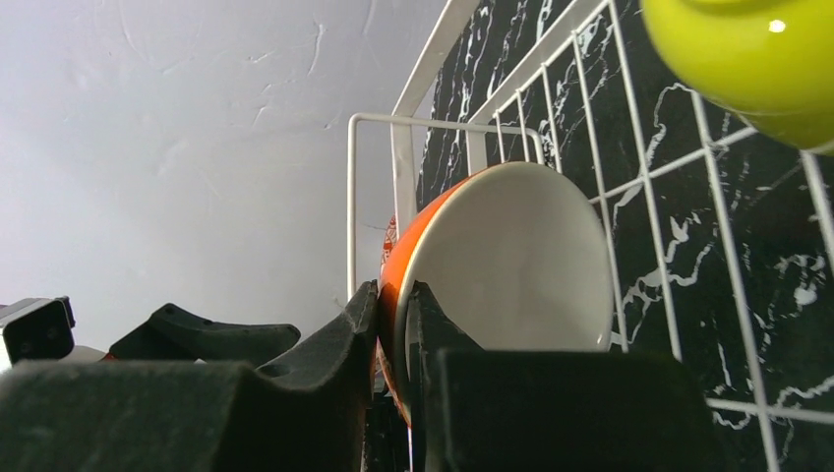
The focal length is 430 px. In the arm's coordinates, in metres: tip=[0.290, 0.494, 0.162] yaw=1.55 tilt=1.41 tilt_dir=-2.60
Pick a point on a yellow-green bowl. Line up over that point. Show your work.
Yellow-green bowl: pixel (745, 48)
Where the gripper would land: (702, 288)
Error right in the image ≈ 0.089 m
Error up in the image ≈ 0.049 m
Image right, in the arm's axes = (cos(yaw), sin(yaw)) = (cos(1.55), sin(1.55)) = (0.021, 1.000)
Image up, in the arm's axes = (-sin(yaw), cos(yaw)) = (-1.000, 0.021)
Move = error right × image right + error up × image up = 0.089 × (0.021, 1.000) + 0.049 × (-1.000, 0.021) = (-0.047, 0.090) m
New position = tip + move = (0.290, 0.494) + (-0.047, 0.090) = (0.243, 0.584) m
Distance to move = √((-0.047)² + 0.090²) = 0.102 m
Lined up to begin with (within 0.02 m)? 0.102 ≥ 0.02, so no
